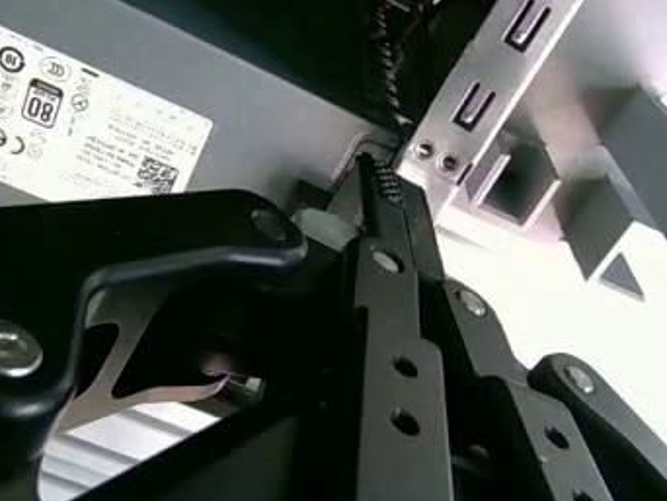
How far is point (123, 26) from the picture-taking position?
0.188 m

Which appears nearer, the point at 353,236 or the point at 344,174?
the point at 353,236

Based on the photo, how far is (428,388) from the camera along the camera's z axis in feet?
0.307

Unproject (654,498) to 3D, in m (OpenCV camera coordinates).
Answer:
(0.042, 0.032, 0.100)

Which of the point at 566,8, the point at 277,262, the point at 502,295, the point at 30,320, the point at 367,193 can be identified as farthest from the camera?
the point at 502,295

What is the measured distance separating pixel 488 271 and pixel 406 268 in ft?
0.962

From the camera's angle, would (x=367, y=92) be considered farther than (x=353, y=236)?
Yes

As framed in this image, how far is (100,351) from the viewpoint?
3.83 inches

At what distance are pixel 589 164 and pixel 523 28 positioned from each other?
21.5cm

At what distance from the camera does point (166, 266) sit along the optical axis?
0.321 ft

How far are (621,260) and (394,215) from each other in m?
0.279

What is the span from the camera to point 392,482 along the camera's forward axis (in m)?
0.075

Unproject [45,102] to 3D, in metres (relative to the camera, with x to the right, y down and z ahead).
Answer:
(-0.074, -0.038, 0.199)

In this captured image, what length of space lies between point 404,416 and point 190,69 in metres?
0.131

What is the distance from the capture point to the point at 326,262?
12.4cm

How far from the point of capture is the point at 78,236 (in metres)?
0.094

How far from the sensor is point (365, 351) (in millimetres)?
95

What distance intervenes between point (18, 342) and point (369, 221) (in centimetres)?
7.5

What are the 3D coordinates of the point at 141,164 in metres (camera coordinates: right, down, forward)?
(-0.052, -0.023, 0.207)

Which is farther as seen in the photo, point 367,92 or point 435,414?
point 367,92

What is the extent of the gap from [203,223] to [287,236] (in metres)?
0.014

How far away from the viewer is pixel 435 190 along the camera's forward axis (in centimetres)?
19.5

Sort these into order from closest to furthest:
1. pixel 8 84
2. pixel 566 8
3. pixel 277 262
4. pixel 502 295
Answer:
pixel 277 262
pixel 566 8
pixel 8 84
pixel 502 295
